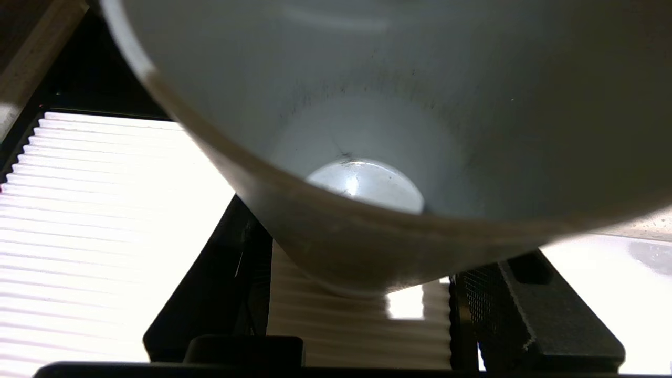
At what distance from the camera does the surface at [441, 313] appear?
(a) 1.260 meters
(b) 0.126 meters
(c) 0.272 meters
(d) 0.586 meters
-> b
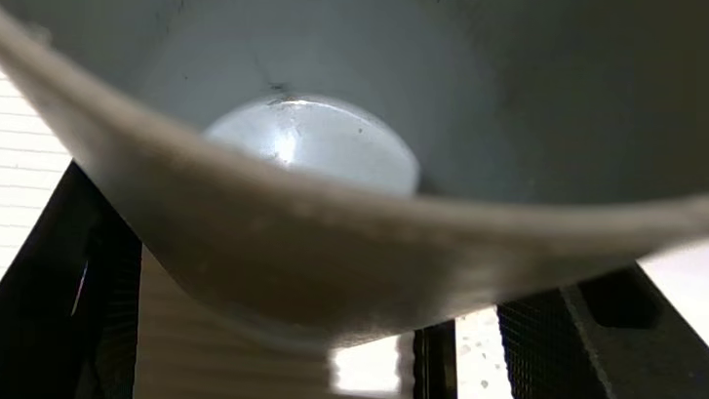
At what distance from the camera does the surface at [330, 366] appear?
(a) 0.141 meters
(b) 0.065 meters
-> a
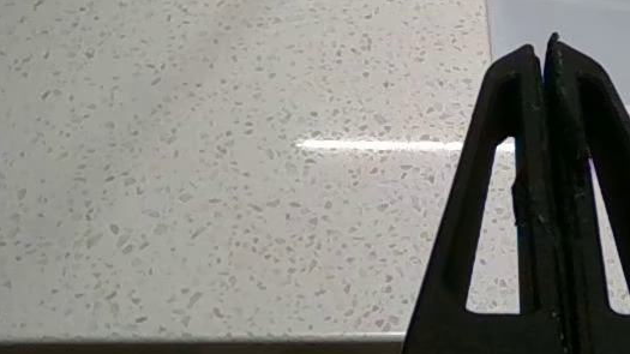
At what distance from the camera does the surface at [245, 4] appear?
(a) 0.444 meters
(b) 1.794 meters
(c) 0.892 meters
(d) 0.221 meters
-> a
